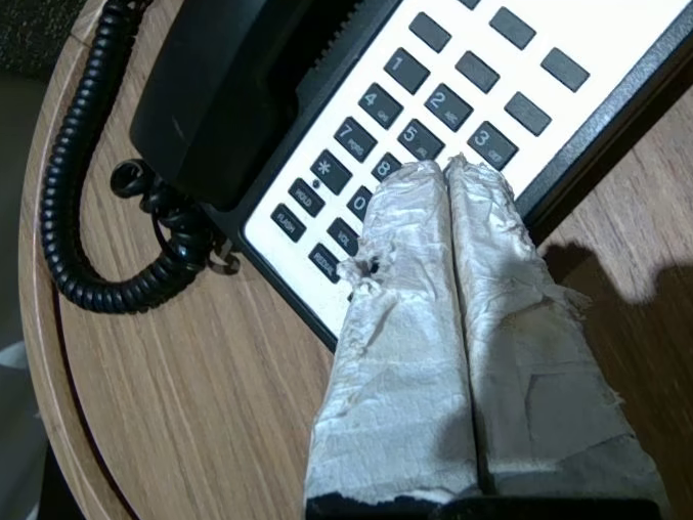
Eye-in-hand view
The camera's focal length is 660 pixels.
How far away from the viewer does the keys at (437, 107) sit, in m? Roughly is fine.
Approximately 0.22 m.
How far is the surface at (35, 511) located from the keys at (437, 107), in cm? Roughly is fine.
It comes to 63 cm.
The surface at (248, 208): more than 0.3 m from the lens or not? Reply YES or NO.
NO
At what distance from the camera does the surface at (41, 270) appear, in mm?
Estimated at 343 mm.
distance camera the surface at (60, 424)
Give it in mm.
About 335 mm from the camera.
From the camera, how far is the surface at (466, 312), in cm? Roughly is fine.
9 cm, roughly.
